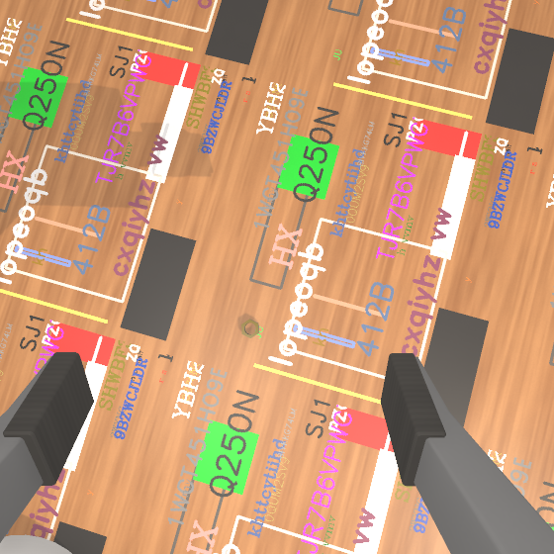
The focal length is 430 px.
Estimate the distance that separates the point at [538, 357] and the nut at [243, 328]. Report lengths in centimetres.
17 centimetres
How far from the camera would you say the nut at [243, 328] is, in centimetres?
25 centimetres
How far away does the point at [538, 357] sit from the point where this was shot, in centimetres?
24 centimetres
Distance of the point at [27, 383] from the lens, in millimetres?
256 millimetres
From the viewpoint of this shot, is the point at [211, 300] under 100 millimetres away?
nope
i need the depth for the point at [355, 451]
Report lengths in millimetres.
244 millimetres
